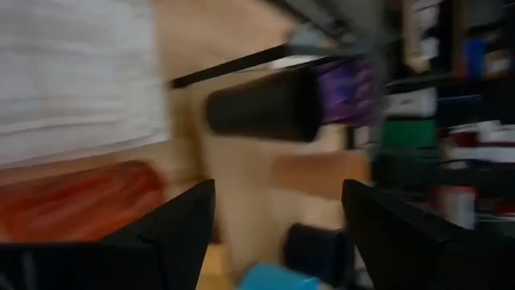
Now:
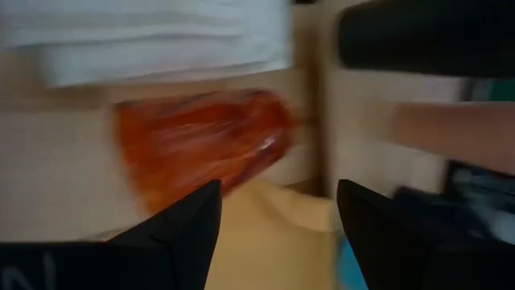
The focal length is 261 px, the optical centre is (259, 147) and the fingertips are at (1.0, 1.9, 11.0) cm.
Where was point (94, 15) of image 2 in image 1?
out of view
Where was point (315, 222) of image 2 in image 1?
[212, 267]
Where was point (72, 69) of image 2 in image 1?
out of view
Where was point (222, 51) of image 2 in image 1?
[103, 133]
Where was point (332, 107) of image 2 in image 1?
[212, 166]
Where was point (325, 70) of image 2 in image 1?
[202, 138]
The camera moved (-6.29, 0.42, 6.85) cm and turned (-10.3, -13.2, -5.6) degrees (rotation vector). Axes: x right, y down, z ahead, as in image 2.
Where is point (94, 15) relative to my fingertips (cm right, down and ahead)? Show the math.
In image 1: out of view, so can't triangulate
Estimated depth ~ 16.7 cm
Right of the camera ~ -10.7 cm
Down from the camera ~ -8.5 cm
Offset = (right, down, depth) - fingertips = (-10.7, -8.5, 16.7) - (1.0, 1.9, 11.0) = (-11.7, -10.4, 5.7) cm
Would closing now pinch that exact spot? no
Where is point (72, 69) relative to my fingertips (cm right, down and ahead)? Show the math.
In image 1: out of view, so can't triangulate
Estimated depth ~ 17.3 cm
Right of the camera = (x - centre x) * depth / focal length = (72 - 259) * 17.3 / 261 = -12.4 cm
Down from the camera = (y - centre y) * depth / focal length = (69 - 147) * 17.3 / 261 = -5.2 cm
Offset = (right, down, depth) - fingertips = (-12.4, -5.2, 17.3) - (1.0, 1.9, 11.0) = (-13.4, -7.1, 6.3) cm
Would closing now pinch that exact spot? no
